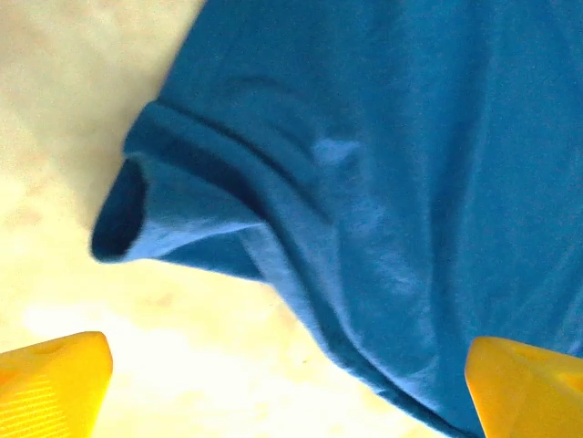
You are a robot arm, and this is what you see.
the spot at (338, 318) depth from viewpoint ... 0.22 metres
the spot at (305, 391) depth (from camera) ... 0.24 metres
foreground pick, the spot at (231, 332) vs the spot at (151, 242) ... the spot at (151, 242)
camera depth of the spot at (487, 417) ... 0.09 metres
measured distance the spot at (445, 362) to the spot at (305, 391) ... 0.13 metres
